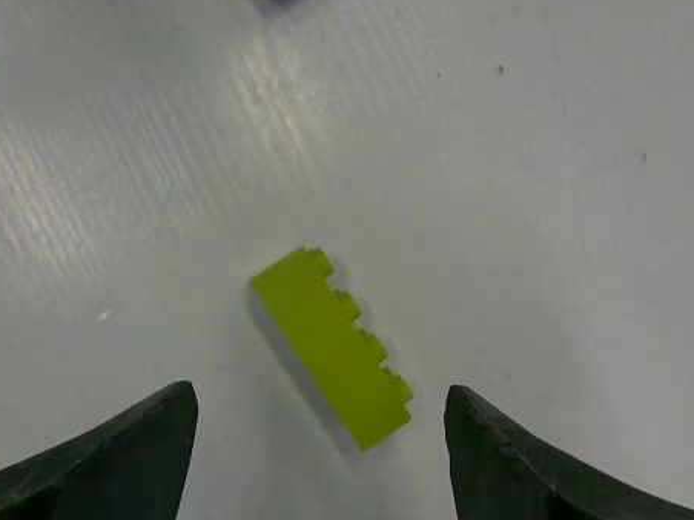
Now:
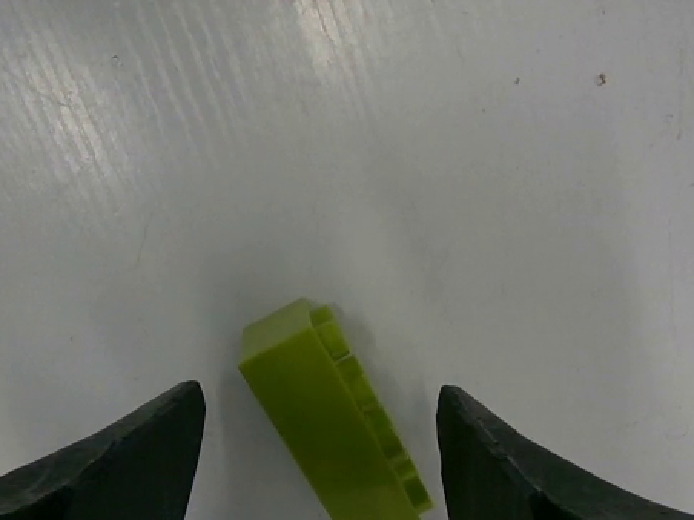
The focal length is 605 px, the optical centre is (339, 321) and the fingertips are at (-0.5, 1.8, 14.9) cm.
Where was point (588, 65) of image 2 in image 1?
[488, 60]
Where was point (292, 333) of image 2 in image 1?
[295, 271]
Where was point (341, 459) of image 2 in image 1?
[337, 357]
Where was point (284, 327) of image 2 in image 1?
[288, 267]
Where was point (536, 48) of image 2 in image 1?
[449, 51]
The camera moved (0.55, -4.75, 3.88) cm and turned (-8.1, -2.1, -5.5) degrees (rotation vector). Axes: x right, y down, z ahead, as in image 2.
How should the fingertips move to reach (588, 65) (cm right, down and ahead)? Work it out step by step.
In image 1: (488, 60)
Lens distortion: small
With the camera's turn undone = (488, 60) rotated by (8.1, 2.1, 5.5) degrees = (555, -34)
Parallax in y = -34 - 65 = -99 px
Pixels from centre = -34 - 321 = -355 px
Depth = (focal length * move down - pixels from centre * move ahead) / parallax = (605 * (-4.75) - (-355) * 3.88) / (-99) = (-2873.75 - (-1377.4)) / (-99) = -1496.35 / (-99) = 15.1 cm
Right of the camera = (x - centre x) * depth / focal length = (588 - 339) * 15.1 / 605 = 6.2 cm
Down from the camera = (y - centre y) * depth / focal length = (65 - 321) * 15.1 / 605 = -6.4 cm
Offset = (right, down, depth) - fingertips = (6.2, -6.4, 15.1) - (-0.5, 1.8, 14.9) = (6.7, -8.2, 0.2) cm
Would the fingertips close on that exact spot? no
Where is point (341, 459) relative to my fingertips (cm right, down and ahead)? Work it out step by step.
In image 1: (337, 357)
Lens distortion: small
With the camera's turn undone = (337, 357) rotated by (8.1, 2.1, 5.5) degrees = (360, 272)
Parallax in y = 272 - 459 = -187 px
Pixels from centre = 272 - 321 = -49 px
Depth = (focal length * move down - pixels from centre * move ahead) / parallax = (605 * (-4.75) - (-49) * 3.88) / (-187) = (-2873.75 - (-190.12)) / (-187) = -2683.63 / (-187) = 14.4 cm
Right of the camera = (x - centre x) * depth / focal length = (341 - 339) * 14.4 / 605 = 0.0 cm
Down from the camera = (y - centre y) * depth / focal length = (459 - 321) * 14.4 / 605 = 3.3 cm
Offset = (right, down, depth) - fingertips = (0.0, 3.3, 14.4) - (-0.5, 1.8, 14.9) = (0.5, 1.5, -0.5) cm
Would the fingertips close on that exact spot? yes
